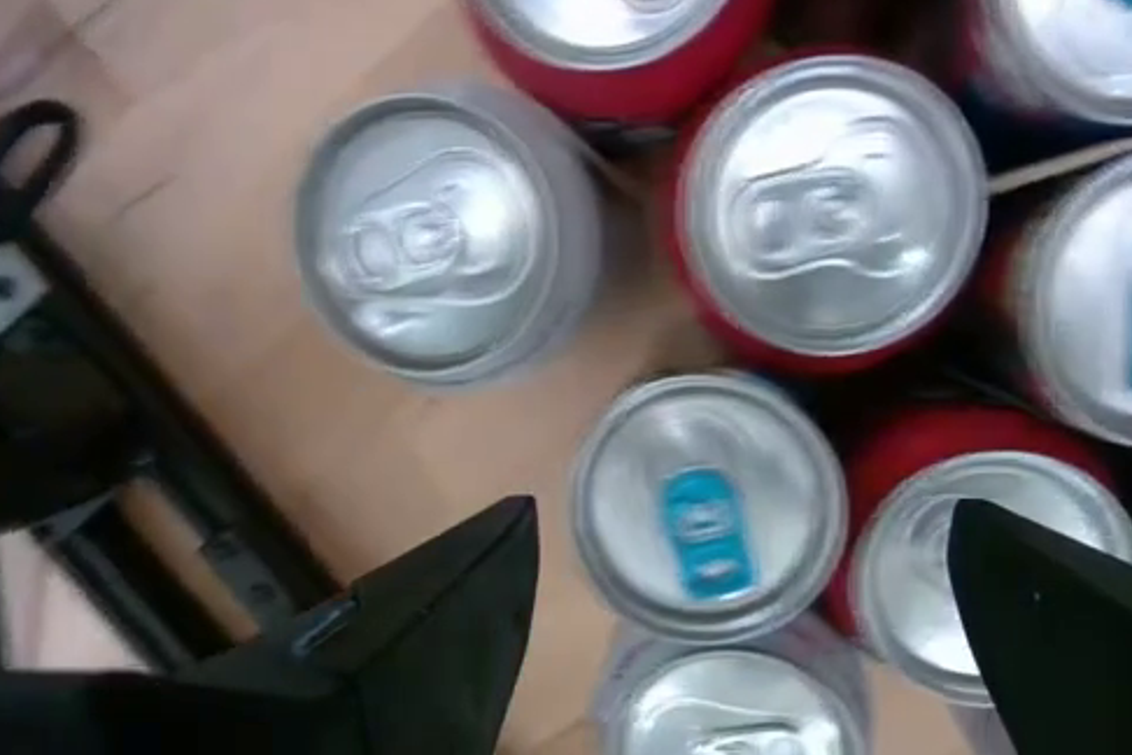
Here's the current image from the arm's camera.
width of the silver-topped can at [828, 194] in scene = 0.06 metres.
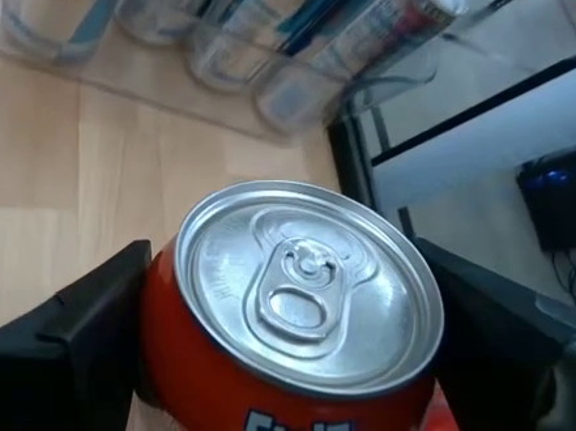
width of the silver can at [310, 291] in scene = 0.05 metres.
